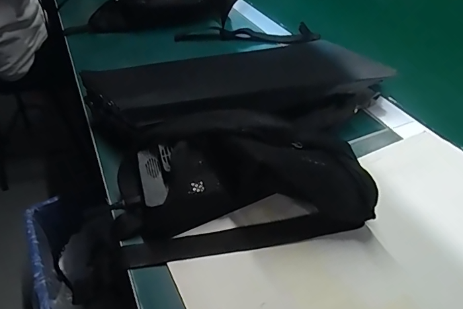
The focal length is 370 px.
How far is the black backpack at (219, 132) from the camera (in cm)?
42.5
